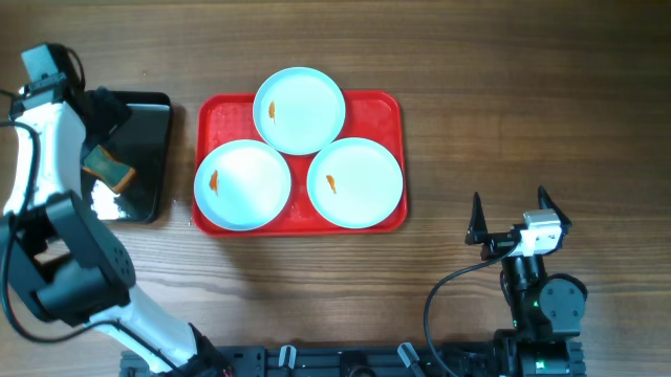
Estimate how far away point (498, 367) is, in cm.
71.7
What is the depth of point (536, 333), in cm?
62.1
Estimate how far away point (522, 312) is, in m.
0.661
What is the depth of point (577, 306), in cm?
58.6
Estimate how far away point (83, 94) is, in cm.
63.1
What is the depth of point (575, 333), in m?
0.579
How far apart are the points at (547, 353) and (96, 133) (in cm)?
71.8
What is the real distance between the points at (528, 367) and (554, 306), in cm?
10.1
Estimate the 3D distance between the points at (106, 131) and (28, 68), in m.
0.156
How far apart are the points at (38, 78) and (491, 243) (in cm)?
66.1
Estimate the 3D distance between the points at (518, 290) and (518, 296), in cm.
0.9
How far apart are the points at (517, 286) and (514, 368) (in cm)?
10.9
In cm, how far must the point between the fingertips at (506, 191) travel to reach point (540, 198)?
5.2
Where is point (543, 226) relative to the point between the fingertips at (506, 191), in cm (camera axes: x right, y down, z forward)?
5.6, 5.5, -0.2
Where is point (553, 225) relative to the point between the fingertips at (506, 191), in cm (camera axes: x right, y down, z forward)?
5.5, 5.1, -3.8
